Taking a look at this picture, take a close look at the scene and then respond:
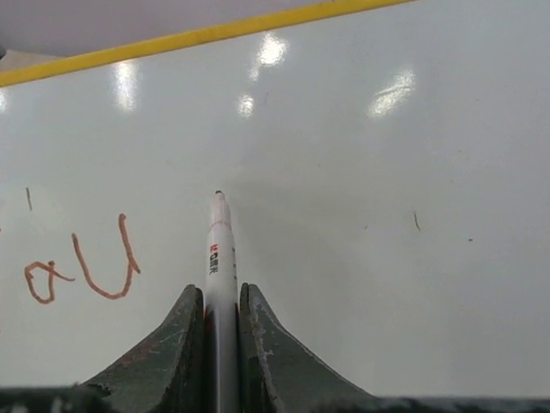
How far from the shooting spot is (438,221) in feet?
0.708

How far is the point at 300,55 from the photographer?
19.7cm

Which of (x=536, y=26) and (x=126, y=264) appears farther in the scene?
(x=126, y=264)

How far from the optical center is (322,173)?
0.697ft

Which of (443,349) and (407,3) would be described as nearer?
(407,3)

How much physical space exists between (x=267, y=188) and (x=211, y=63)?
5.7cm

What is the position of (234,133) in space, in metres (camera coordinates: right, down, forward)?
(-0.017, -0.031, 0.209)

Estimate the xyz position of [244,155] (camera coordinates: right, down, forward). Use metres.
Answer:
(-0.013, -0.022, 0.212)

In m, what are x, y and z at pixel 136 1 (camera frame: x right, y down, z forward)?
(-0.150, -0.221, 0.530)

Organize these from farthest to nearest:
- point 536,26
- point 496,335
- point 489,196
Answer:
point 496,335 → point 489,196 → point 536,26

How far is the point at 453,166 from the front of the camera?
20.8 centimetres

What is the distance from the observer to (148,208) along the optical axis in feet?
0.732

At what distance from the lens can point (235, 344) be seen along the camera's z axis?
0.110 metres

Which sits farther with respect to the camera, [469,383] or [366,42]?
[469,383]

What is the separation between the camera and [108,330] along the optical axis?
248mm

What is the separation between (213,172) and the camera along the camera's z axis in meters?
0.215

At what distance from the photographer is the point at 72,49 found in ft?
2.088

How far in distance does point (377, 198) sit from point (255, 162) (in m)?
0.055

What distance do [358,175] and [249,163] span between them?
4.7cm

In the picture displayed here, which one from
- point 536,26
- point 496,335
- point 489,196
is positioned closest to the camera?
point 536,26

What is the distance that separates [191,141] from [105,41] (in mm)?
464

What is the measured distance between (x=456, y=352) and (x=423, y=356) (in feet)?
0.050

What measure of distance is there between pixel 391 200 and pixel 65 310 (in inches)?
6.71
